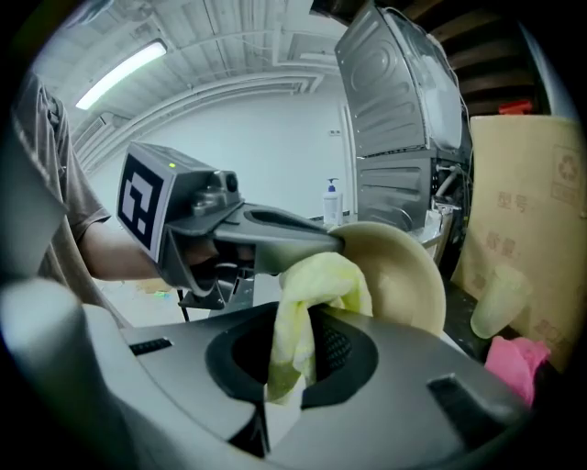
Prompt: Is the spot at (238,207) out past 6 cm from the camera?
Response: yes

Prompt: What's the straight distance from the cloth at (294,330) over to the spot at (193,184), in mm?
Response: 120 mm

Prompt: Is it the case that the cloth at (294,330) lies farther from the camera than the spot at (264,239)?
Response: no

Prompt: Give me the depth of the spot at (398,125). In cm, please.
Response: 41.7 cm

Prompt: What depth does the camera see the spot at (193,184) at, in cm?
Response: 8.6 cm

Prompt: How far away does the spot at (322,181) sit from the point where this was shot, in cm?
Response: 221.2 cm

